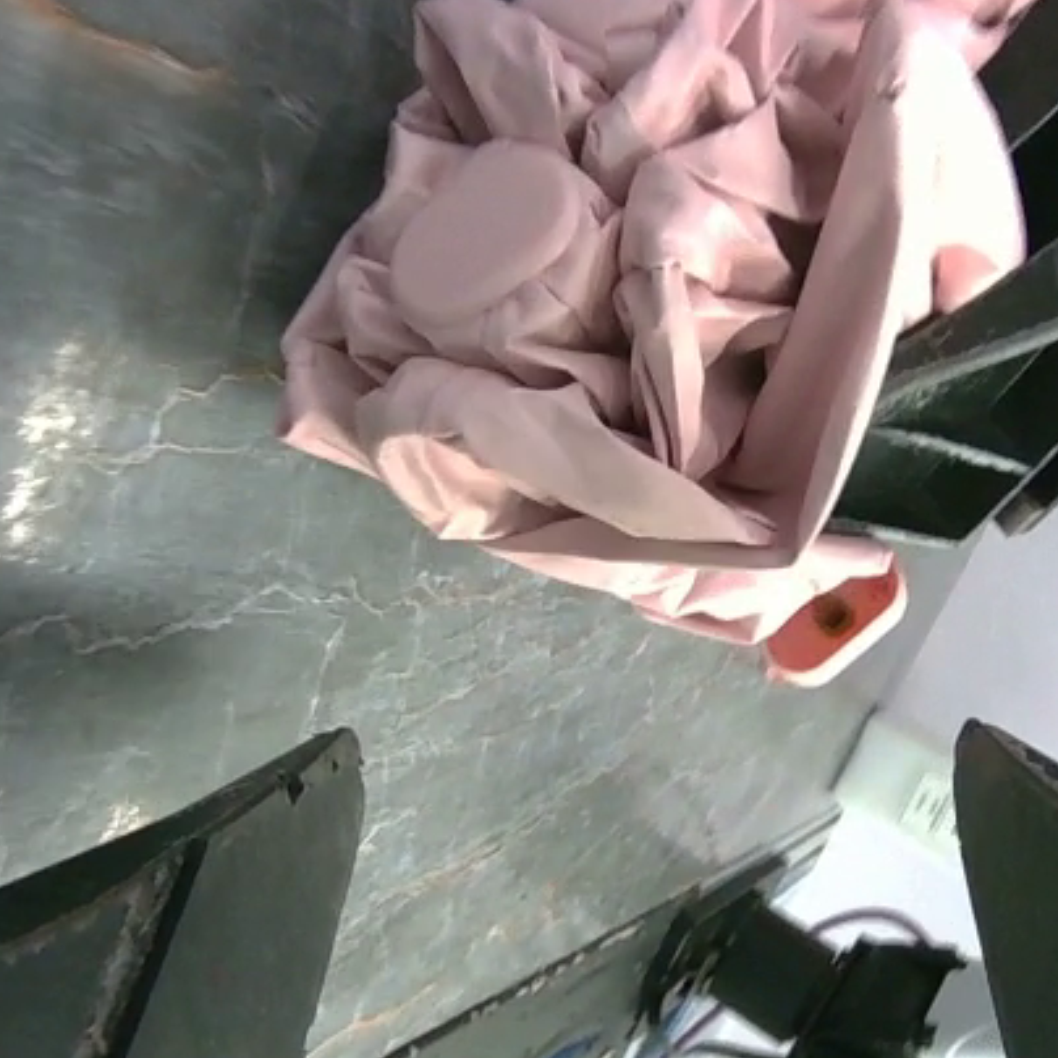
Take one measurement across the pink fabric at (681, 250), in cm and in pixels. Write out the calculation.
Real span ~ 6.4 cm
Opposite edges: (391, 135), (893, 334)
Apparent span = sqrt((893 - 391)**2 + (334 - 135)**2) = 540 px
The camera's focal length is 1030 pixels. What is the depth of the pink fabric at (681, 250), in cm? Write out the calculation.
Distance = focal length * real span / apparent span = 1030 * 6.4 / 540 = 12.2 cm
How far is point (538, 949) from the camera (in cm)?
33.7
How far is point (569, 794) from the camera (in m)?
0.295
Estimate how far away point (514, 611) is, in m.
0.213
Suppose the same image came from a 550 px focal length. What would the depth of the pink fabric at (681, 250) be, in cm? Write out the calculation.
Distance = focal length * real span / apparent span = 550 * 6.4 / 540 = 6.5 cm
